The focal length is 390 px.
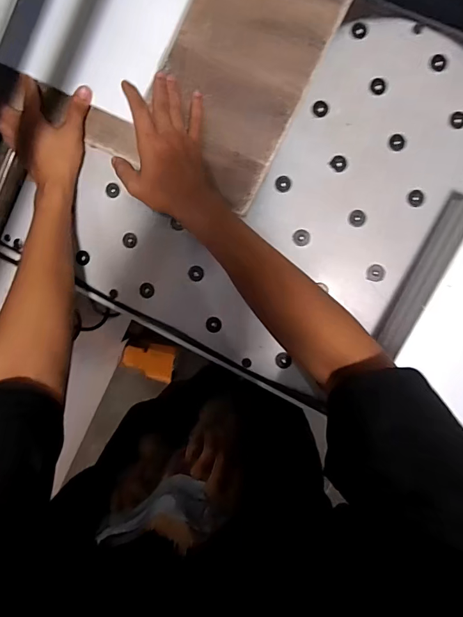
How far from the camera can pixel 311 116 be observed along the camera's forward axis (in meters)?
0.47

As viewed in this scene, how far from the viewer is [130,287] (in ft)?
1.72

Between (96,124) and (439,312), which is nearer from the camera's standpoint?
(96,124)

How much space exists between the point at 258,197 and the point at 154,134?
0.15 metres

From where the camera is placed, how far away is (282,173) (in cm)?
48.8

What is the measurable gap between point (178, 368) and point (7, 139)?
1.11 meters

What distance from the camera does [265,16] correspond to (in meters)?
0.46

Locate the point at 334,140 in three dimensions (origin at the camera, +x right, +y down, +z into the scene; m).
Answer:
(0.126, -0.207, 0.478)

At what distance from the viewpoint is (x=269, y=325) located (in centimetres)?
42.0

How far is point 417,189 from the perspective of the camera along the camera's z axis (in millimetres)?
479

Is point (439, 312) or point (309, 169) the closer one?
point (309, 169)

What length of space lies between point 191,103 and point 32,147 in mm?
206

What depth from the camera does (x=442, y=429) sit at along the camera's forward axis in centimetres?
30.8

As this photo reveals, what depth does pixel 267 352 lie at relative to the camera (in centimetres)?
52.1

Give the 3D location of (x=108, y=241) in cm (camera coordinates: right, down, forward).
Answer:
(-16.6, -9.1, 51.6)

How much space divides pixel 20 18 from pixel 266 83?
0.33m

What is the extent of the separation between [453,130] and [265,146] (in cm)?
22.0

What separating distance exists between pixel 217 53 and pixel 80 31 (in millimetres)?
177

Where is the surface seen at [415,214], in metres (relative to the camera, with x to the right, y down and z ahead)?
(0.220, -0.114, 0.483)

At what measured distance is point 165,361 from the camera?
4.529 feet
